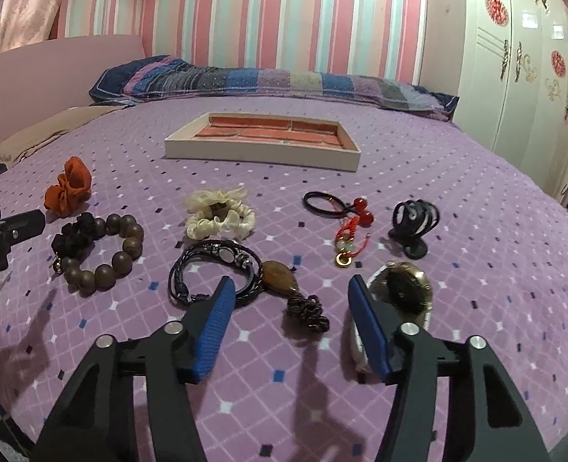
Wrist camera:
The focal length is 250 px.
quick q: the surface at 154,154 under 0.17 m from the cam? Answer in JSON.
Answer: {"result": false}
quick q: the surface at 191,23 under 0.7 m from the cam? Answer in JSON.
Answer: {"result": false}
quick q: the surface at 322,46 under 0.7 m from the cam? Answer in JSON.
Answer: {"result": false}
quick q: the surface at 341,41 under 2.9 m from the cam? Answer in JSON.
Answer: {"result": true}
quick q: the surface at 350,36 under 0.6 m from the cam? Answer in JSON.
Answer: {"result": false}
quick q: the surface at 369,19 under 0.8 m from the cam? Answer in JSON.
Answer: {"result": false}
